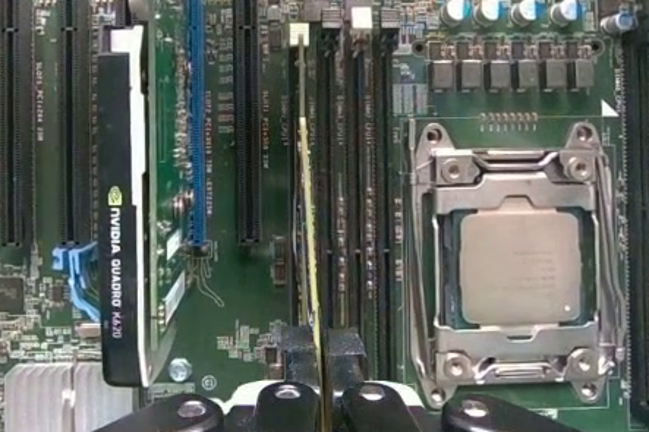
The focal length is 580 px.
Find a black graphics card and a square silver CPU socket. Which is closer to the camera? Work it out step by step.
Black graphics card: at (123, 210), depth ≈ 14.0 cm
Square silver CPU socket: at (519, 264), depth ≈ 20.5 cm
Compare the depths: 14.0 < 20.5
Answer: black graphics card
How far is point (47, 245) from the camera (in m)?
0.207
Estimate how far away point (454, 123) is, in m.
0.212
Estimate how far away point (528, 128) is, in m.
0.213
